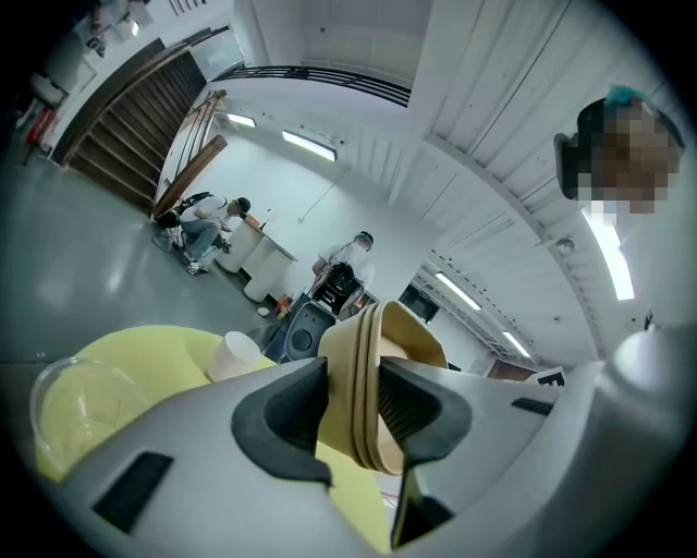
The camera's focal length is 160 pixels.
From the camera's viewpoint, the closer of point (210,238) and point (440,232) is point (210,238).
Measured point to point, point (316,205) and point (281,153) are 1.44 metres apart.
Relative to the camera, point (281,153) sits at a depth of 2.49 metres.
